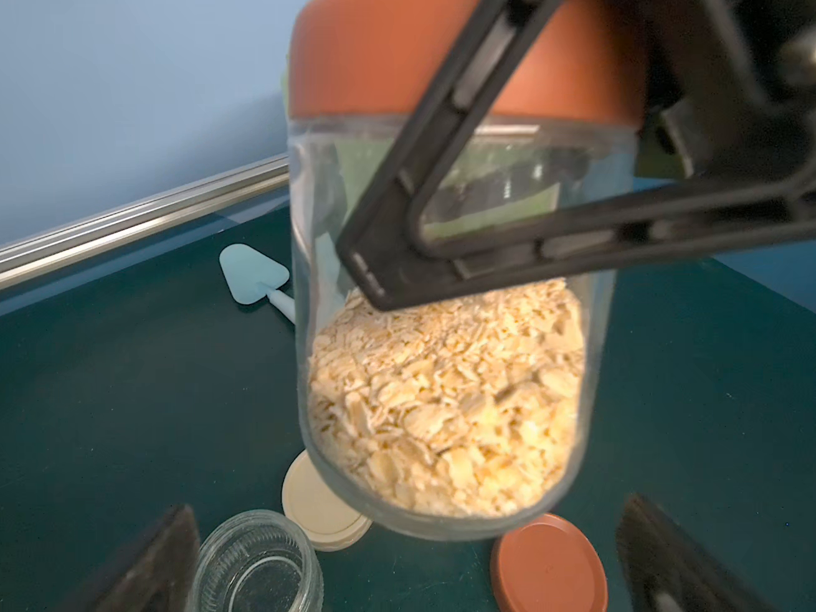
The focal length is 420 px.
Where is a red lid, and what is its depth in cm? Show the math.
Pixel: (545, 566)
Opposite edges: (491, 562), (600, 562)
Size in the image = 600 − 491 = 109 px
Physical size ≈ 8.3 cm
Depth = focal length × physical size / size in the image = 420 × 8.3 / 109 = 32.0 cm
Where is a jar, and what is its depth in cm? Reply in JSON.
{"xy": [445, 395], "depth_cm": 8.7}
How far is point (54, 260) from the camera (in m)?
0.437
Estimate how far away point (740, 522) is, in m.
0.352
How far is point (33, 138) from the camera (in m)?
0.409
